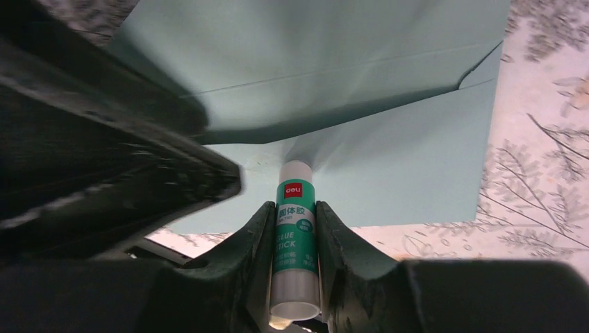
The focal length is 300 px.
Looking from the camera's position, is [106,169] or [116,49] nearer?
[106,169]

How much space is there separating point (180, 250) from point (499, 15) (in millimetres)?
273

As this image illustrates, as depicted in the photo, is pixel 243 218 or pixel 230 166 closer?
pixel 230 166

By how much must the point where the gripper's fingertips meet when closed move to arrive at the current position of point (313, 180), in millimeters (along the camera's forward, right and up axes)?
(35, 11, 12)

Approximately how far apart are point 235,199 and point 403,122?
0.12m

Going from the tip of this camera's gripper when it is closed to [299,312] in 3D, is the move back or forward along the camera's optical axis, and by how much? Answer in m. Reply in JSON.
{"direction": "back", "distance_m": 0.040}

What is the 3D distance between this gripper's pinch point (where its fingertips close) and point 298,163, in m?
0.02

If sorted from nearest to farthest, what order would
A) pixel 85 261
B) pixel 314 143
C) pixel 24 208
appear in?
pixel 85 261 < pixel 24 208 < pixel 314 143

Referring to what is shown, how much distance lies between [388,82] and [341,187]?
0.07 m

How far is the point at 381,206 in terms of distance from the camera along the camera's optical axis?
0.19 meters

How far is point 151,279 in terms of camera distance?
0.03 metres

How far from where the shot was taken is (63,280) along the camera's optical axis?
0.106ft

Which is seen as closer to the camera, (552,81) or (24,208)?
(24,208)

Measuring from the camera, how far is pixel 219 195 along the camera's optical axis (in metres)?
0.12

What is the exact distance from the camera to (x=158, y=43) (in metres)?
0.15

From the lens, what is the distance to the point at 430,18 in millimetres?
120

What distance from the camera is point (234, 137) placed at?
176 mm

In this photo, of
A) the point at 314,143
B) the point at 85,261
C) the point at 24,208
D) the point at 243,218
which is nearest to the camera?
the point at 85,261

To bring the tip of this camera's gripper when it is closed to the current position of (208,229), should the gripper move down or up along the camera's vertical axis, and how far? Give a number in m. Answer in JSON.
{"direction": "down", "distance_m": 0.029}

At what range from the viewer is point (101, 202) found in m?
0.09

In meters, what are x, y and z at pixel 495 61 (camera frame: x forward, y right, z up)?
(0.126, 0.084, 0.046)

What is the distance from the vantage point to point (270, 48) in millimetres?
139

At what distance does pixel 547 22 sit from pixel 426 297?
13.7 centimetres

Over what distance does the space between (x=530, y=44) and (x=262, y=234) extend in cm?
13.0

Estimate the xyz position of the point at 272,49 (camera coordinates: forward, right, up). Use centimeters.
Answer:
(13.9, -1.1, 5.6)

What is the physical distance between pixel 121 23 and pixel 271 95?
3.13 inches

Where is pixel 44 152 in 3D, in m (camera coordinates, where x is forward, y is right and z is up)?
(0.079, -0.067, 0.005)
